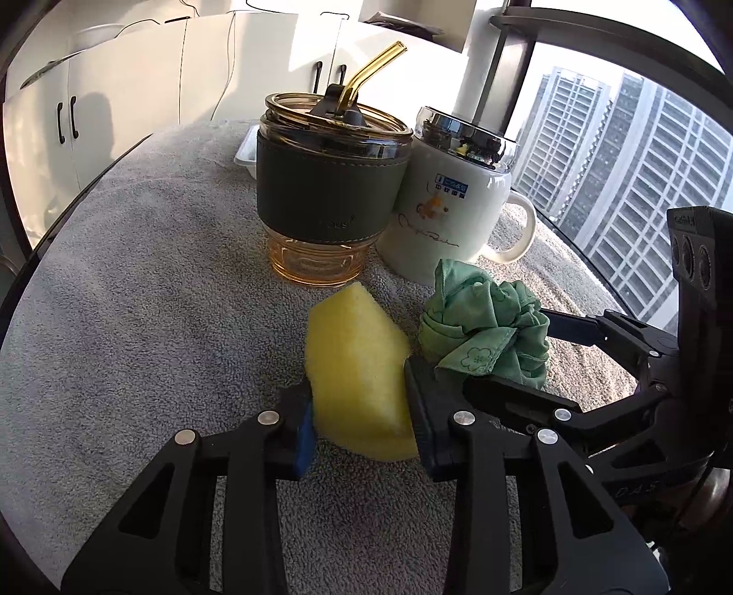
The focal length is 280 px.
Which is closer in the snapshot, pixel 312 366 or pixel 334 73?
pixel 312 366

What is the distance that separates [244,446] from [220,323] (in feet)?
0.334

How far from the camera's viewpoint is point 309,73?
1.762ft

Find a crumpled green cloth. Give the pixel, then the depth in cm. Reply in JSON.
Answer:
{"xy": [485, 331], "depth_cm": 12.6}

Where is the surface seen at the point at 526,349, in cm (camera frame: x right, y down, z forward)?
(8.1, 2.9, 12.4)

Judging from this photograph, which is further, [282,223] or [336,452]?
[282,223]

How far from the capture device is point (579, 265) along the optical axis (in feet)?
1.052

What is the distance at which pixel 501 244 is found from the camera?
293 mm

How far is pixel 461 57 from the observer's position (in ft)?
1.879

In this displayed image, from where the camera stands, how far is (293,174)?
0.407 feet

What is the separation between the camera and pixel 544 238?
349 mm

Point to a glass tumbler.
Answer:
[331, 192]

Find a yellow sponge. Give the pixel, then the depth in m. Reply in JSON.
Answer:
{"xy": [355, 366], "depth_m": 0.094}

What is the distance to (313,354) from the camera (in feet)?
0.336

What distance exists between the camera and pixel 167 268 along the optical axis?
0.547ft

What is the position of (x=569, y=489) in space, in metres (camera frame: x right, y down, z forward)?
(0.054, 0.052, 0.045)

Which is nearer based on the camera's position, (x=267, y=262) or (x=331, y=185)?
(x=331, y=185)

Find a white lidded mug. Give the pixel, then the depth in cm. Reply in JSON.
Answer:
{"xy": [453, 201], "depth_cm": 16.2}

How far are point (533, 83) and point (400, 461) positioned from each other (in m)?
0.978

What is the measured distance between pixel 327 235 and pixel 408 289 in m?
0.081

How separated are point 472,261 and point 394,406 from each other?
147 mm
